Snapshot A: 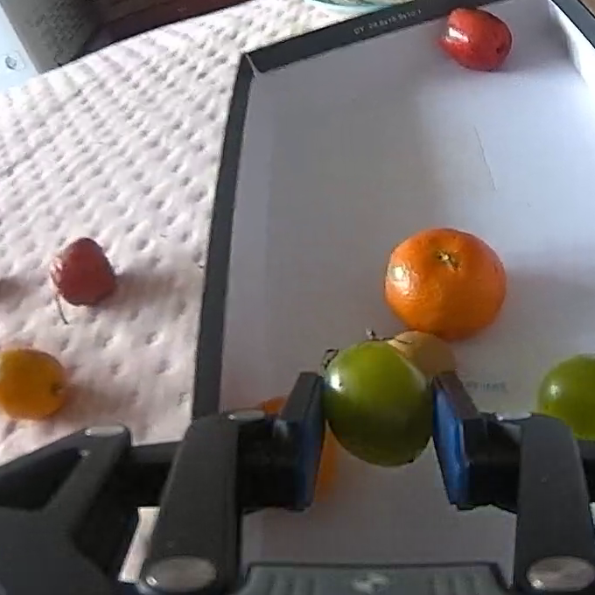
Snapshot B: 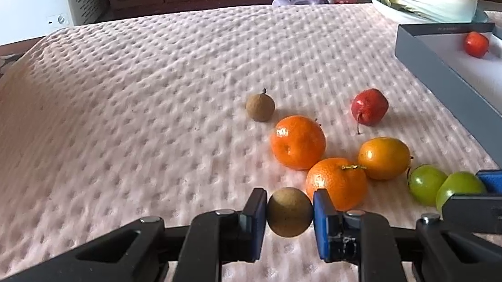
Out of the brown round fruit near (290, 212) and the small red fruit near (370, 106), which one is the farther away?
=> the small red fruit
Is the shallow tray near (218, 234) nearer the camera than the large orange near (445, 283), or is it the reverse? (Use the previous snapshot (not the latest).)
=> The large orange sits closer.
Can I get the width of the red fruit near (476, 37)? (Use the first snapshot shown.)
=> The red fruit near (476, 37): about 36 mm.
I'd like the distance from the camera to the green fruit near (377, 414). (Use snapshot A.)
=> It's roughly 135 mm from the lens.
